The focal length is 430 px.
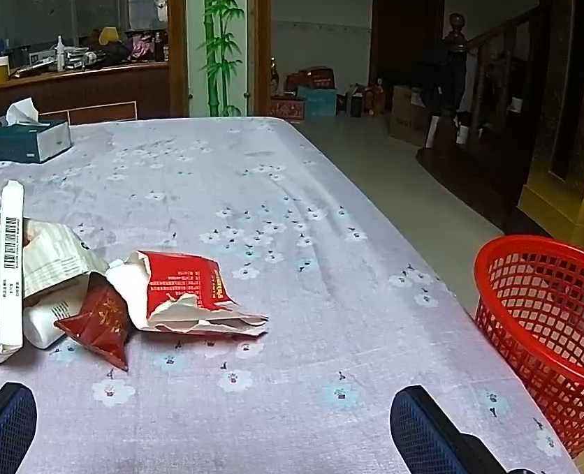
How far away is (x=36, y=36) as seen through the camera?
1.085 m

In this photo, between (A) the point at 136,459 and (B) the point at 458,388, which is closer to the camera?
(A) the point at 136,459

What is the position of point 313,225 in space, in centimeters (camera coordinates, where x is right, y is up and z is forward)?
(2.2, 1.1, 43.2)

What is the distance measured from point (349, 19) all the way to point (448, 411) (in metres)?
4.864

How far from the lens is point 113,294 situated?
249mm

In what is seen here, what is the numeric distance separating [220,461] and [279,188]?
1.228 ft

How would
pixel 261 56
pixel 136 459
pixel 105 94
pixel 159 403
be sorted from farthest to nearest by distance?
pixel 261 56 → pixel 105 94 → pixel 159 403 → pixel 136 459

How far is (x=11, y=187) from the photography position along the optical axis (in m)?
0.238

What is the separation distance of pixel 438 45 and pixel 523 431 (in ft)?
10.491

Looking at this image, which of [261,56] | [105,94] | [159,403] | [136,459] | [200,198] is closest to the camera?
[136,459]

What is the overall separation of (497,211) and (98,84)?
2206mm

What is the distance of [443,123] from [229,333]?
3.375m

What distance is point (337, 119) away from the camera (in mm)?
4292

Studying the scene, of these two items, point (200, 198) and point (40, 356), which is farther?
point (200, 198)

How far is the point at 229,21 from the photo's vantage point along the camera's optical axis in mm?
1240

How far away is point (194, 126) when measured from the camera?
786mm

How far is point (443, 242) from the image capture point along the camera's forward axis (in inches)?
82.89

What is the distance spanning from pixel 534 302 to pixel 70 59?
4.081ft

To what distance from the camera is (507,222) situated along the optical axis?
221.4 cm

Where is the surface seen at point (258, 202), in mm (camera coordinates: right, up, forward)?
(-37, 39, 479)

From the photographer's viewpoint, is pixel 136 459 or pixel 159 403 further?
pixel 159 403

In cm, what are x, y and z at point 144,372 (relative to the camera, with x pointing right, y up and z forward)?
(-8.7, -8.1, 23.7)

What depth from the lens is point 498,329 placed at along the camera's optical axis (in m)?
0.283
